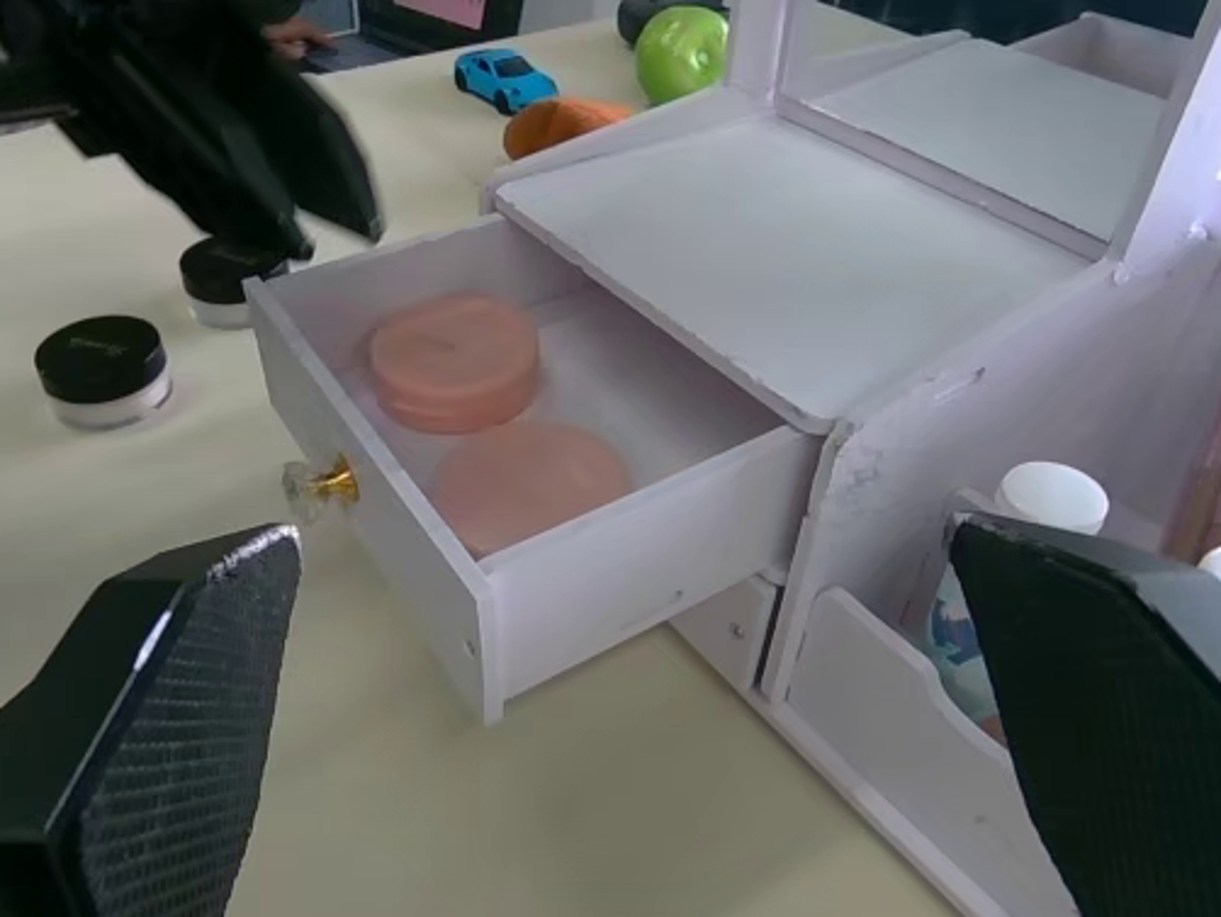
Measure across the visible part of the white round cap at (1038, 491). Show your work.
Actual span ~ 2.6 cm
Edge pixels: (1000, 484), (1107, 506)
Span in pixels = sqrt((1107 - 1000)**2 + (506 - 484)**2) = 109 px
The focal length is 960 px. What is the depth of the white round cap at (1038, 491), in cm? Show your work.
Depth = focal length * actual span / span in pixels = 960 * 2.6 / 109 = 22.9 cm
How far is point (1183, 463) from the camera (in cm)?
30.7
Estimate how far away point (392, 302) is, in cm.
32.2
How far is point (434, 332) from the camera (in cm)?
31.4
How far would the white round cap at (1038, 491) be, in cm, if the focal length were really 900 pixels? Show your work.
Depth = focal length * actual span / span in pixels = 900 * 2.6 / 109 = 21.5 cm
